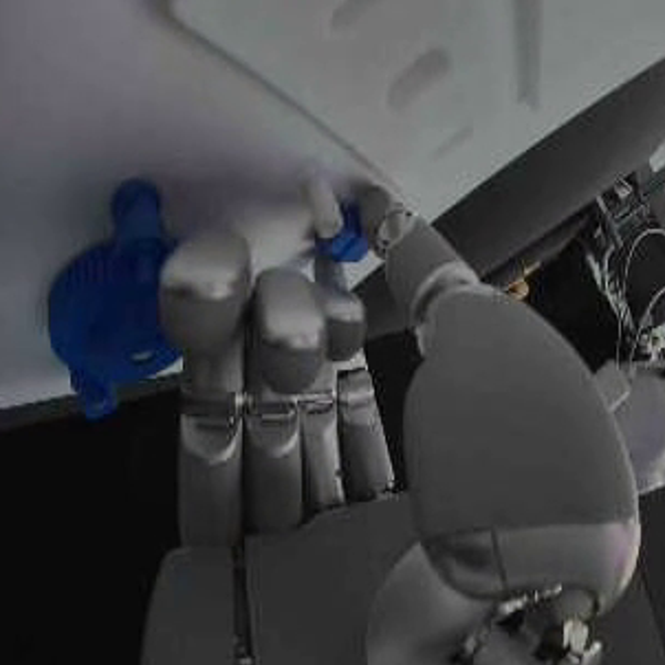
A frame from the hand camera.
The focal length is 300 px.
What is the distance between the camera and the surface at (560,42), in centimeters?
6.5 cm.
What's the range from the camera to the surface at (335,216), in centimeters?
9.6 cm.
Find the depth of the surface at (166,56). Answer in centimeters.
4.4 cm.
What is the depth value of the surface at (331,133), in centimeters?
8.3 cm.
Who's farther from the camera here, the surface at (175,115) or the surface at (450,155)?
The surface at (450,155).
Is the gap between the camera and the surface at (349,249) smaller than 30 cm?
Yes.
